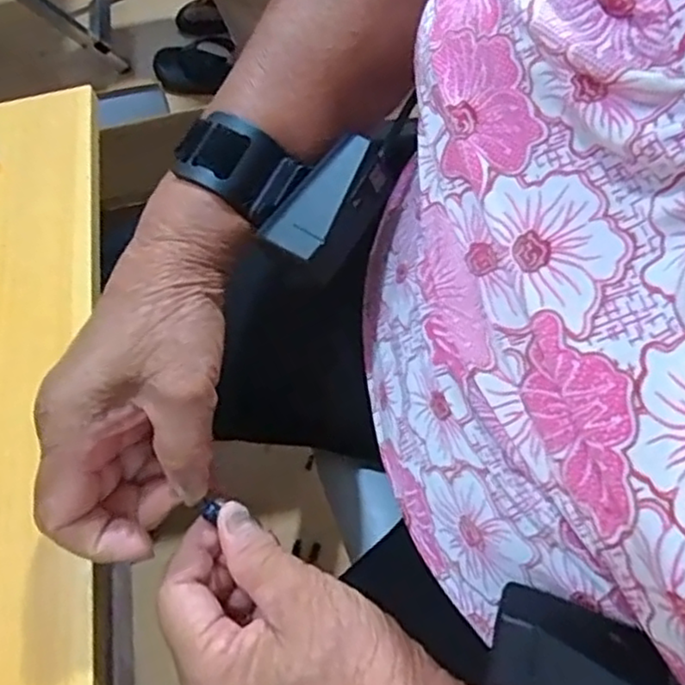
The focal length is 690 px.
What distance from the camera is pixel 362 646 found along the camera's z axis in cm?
27.4

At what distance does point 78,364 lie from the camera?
0.279m

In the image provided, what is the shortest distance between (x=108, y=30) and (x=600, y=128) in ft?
4.107

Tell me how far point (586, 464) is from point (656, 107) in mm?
99

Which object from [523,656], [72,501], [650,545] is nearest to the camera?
[650,545]

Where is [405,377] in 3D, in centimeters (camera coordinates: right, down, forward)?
(2.6, 1.3, 29.8)

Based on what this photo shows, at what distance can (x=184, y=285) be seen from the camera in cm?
28.3

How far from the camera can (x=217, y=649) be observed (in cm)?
28.1

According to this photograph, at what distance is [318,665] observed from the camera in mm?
268

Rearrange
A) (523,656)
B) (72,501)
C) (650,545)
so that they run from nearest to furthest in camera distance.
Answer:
(650,545)
(523,656)
(72,501)

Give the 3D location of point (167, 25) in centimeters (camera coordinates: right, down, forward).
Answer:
(-34.0, -61.5, 124.8)

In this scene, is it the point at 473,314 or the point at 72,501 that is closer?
the point at 473,314

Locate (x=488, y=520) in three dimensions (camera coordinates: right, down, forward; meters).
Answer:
(0.053, 0.064, 0.267)

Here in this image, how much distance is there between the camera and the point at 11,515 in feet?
1.079

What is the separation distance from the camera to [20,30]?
4.002 ft

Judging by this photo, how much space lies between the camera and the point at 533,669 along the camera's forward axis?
0.236 meters

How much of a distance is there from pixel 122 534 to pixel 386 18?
9.98 inches

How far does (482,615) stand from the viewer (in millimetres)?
288

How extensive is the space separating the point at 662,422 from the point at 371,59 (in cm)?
21.4

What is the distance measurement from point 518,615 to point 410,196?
0.186m

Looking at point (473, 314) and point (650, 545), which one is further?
point (473, 314)

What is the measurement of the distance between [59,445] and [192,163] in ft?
0.419
